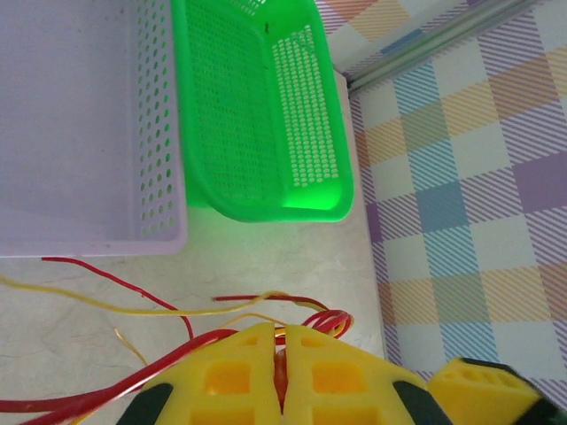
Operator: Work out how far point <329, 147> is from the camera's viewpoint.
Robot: Maybe 49.4cm.
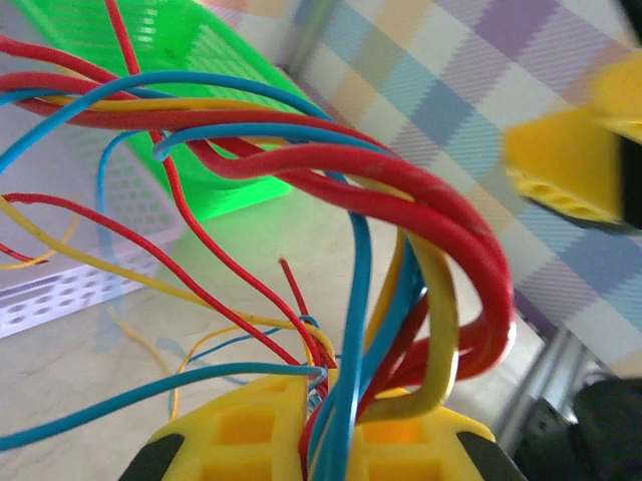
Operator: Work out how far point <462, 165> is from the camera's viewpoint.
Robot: Maybe 69.5cm.
